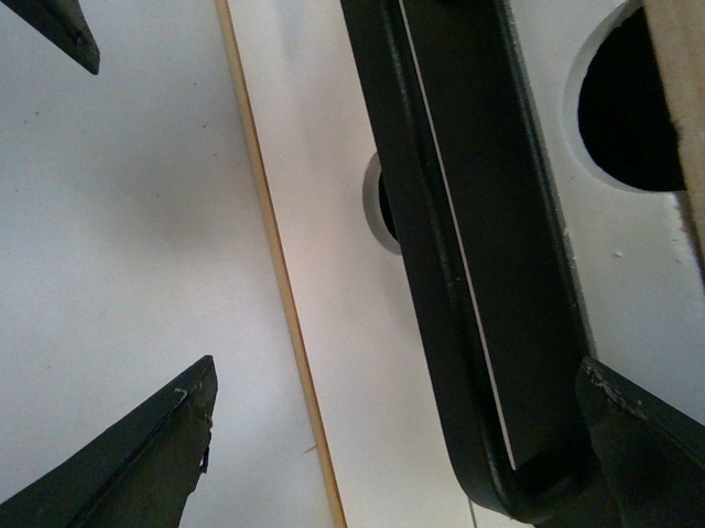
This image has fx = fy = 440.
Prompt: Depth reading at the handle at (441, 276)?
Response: 0.093 metres, roughly.

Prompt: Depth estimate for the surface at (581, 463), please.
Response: Maybe 0.103 metres.

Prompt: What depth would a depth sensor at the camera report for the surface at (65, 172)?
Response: Maybe 0.199 metres.

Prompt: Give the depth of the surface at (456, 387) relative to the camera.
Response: The camera is 0.095 metres from the surface at (456, 387).

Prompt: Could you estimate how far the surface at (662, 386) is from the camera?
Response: Looks like 0.094 metres.

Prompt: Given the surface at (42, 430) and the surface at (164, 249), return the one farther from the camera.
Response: The surface at (164, 249) is the farther one.

